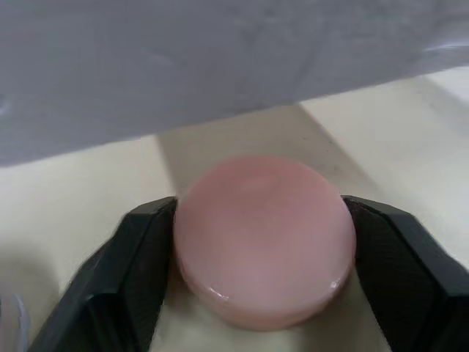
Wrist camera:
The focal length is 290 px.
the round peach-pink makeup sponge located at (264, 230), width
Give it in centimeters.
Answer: Approx. 5.4 centimeters
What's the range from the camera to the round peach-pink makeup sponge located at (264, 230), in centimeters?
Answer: Approx. 8.3 centimeters
